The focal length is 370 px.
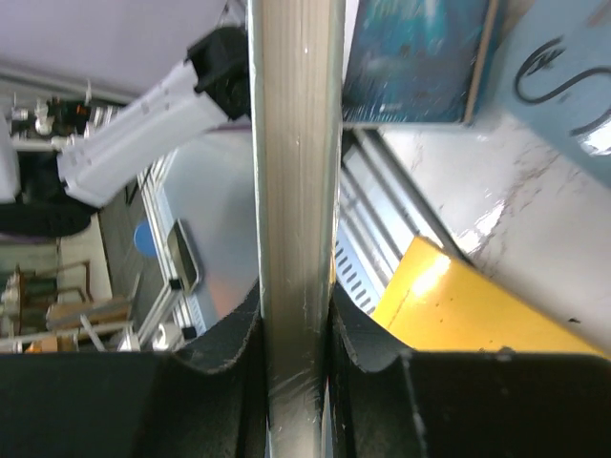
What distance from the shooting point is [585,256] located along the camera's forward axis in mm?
260

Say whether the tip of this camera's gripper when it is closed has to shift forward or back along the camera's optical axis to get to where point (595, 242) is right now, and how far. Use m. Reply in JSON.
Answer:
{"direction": "forward", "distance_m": 0.107}

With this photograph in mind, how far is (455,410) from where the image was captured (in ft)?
0.10

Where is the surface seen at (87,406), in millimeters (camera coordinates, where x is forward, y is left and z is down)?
(32, 19, 15)

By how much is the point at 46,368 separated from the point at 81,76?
0.76 meters

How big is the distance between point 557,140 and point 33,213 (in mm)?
492

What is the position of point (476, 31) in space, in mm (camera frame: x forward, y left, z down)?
(284, -133, -153)

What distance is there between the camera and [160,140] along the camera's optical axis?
1.342 feet

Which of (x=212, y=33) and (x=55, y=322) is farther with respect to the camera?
(x=55, y=322)

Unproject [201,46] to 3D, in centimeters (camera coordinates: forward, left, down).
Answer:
(38.1, 10.5, -18.9)

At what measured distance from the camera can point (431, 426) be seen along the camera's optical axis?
0.120 feet

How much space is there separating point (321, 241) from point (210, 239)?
2.005ft

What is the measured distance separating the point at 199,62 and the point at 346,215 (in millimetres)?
226

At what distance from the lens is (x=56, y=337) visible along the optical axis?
122.79 inches

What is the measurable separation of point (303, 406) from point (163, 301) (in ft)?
2.41

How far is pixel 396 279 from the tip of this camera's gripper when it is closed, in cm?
22.7

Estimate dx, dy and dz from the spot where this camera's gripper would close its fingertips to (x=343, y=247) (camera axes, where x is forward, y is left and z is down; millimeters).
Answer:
(282, -47, 0)

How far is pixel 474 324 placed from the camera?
301 millimetres

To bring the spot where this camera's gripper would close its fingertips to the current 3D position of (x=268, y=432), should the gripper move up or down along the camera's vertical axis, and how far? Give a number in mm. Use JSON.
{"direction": "down", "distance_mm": 43}

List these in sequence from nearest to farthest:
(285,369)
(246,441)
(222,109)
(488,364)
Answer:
(488,364), (246,441), (285,369), (222,109)

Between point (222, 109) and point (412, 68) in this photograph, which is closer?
point (412, 68)

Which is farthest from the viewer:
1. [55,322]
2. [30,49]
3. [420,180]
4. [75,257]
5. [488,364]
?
[75,257]

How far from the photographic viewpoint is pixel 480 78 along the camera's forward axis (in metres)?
0.29

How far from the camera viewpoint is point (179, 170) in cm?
77.8

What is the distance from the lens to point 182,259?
0.74m

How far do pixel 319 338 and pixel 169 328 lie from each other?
0.74 m

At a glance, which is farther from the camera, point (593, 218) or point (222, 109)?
point (222, 109)
